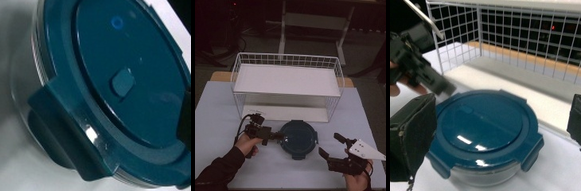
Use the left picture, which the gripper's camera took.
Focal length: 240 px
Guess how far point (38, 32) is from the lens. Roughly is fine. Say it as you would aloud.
eleven centimetres
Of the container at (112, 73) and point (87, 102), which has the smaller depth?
point (87, 102)
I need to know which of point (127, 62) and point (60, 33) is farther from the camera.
point (127, 62)
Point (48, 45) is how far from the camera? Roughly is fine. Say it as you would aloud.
eleven centimetres
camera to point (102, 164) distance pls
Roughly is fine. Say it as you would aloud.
eleven centimetres
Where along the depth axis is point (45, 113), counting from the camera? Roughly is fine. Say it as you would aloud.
eleven centimetres
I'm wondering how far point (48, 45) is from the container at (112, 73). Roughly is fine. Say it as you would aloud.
four centimetres
